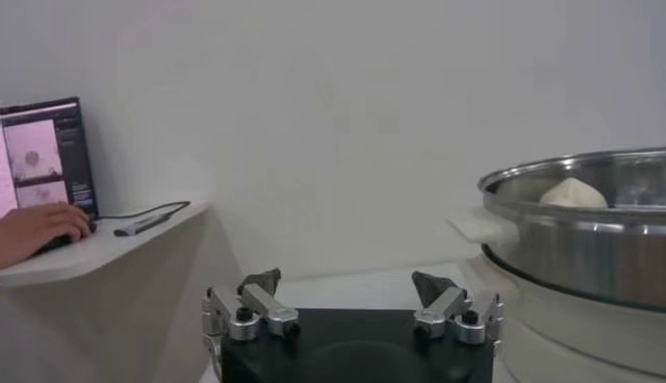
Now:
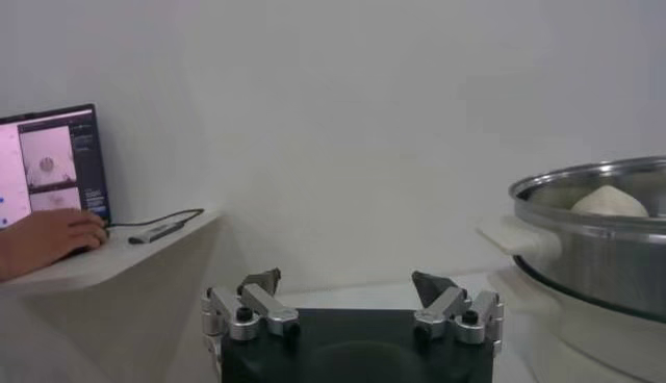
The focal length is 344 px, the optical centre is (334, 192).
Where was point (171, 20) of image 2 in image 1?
[154, 13]
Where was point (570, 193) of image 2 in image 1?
[538, 184]
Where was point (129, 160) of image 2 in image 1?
[115, 153]
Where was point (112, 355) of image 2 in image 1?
[102, 345]
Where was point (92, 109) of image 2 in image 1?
[76, 103]
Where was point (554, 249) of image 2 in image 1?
[512, 238]
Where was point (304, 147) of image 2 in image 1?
[288, 140]
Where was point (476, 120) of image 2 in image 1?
[455, 113]
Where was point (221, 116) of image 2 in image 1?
[206, 109]
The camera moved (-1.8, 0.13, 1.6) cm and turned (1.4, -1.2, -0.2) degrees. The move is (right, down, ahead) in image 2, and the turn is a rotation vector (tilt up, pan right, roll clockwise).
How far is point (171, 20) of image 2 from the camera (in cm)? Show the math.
Match in image 1: (154, 13)
Lens distortion: small
Corrected for the turn = (154, 13) rotated by (-1.4, 1.2, 0.2) degrees = (166, 25)
Parallax in x = 166 - 171 = -5 px, too small to triangulate
Depth by eye ≈ 68.9 cm
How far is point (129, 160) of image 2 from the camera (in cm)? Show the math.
Match in image 1: (115, 153)
Lens distortion: small
Corrected for the turn = (115, 153) rotated by (-1.4, 1.2, 0.2) degrees = (126, 161)
Parallax in x = 126 - 129 = -3 px, too small to triangulate
Depth by eye ≈ 73.9 cm
